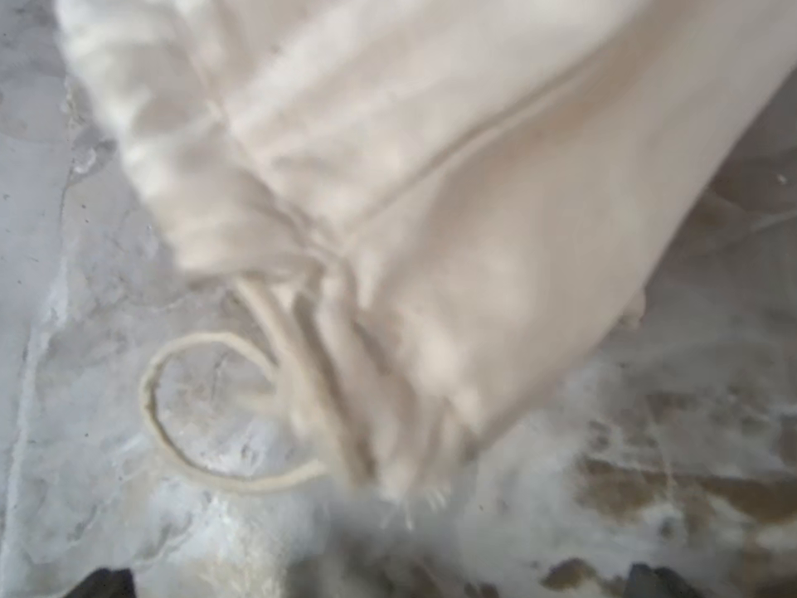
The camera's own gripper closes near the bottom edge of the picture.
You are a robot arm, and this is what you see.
What's the offset between my fingertips and the cream cloth drawstring soil bag at (427,65), per axis of my own frame?
a: right by 0.4 cm, up by 8.0 cm, forward by 0.5 cm b: right by 0.4 cm, down by 8.0 cm, forward by 0.5 cm
-> a
